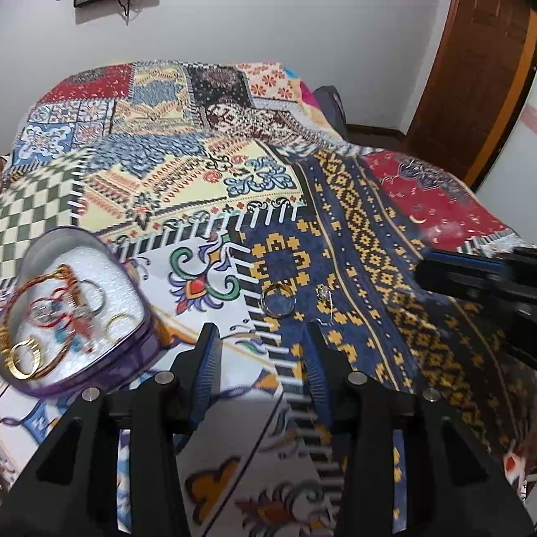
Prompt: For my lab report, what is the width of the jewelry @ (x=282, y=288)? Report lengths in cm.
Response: 2.3 cm.

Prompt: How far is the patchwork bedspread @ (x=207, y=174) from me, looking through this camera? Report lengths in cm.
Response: 18.1 cm.

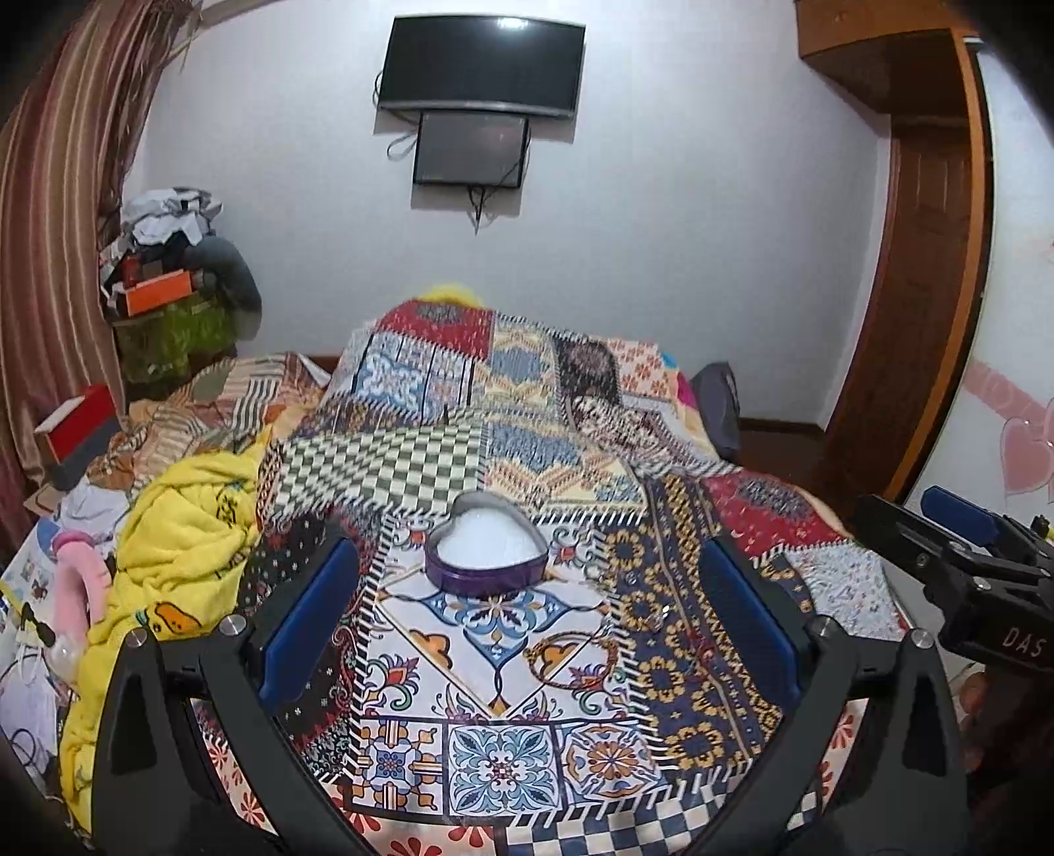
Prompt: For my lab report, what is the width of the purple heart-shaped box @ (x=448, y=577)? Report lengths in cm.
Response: 9.1 cm.

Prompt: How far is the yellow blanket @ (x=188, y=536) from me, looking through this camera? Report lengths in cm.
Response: 34.9 cm.

